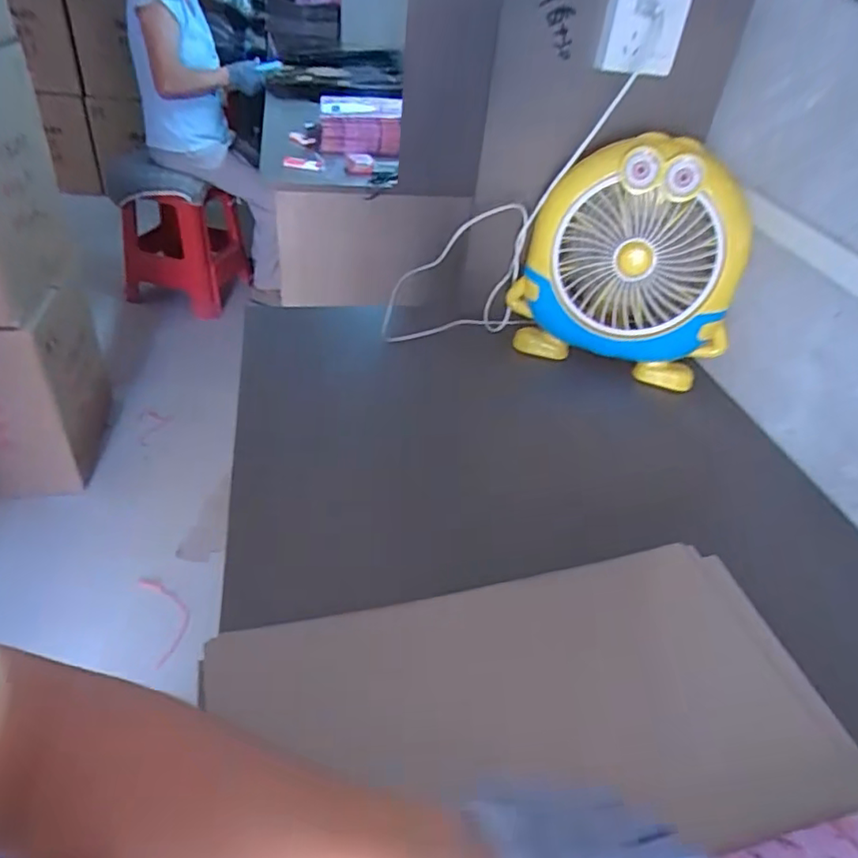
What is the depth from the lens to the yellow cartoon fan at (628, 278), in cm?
71.2
